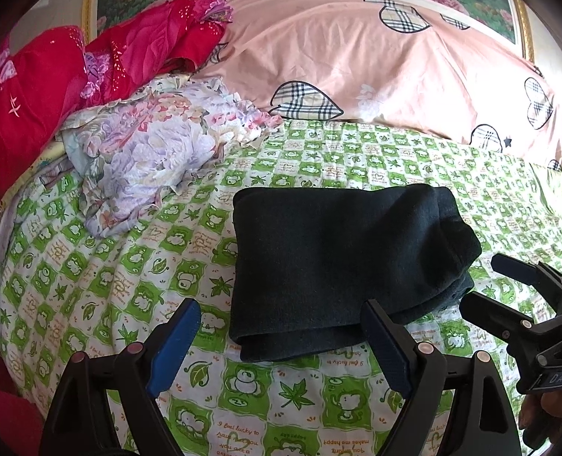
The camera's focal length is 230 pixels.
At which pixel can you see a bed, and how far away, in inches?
[277, 389], 5 inches
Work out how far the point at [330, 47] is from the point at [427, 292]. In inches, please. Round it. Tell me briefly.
Estimated: 21 inches.
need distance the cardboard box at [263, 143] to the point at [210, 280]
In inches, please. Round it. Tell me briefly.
I don't see any cardboard box in this image.
